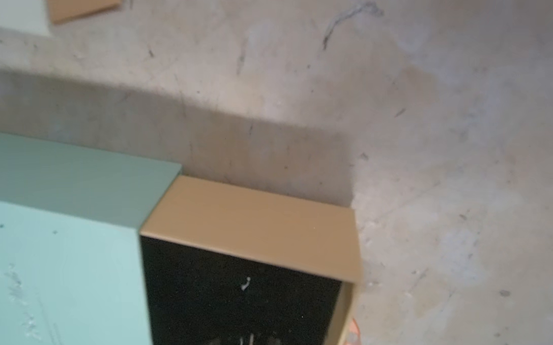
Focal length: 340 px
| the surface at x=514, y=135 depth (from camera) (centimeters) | 10.7 |
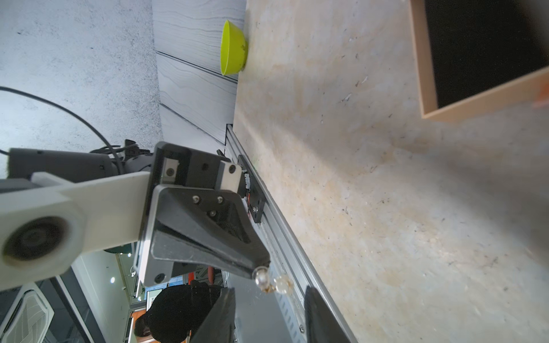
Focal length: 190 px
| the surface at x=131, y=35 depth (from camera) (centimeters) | 51.1 |
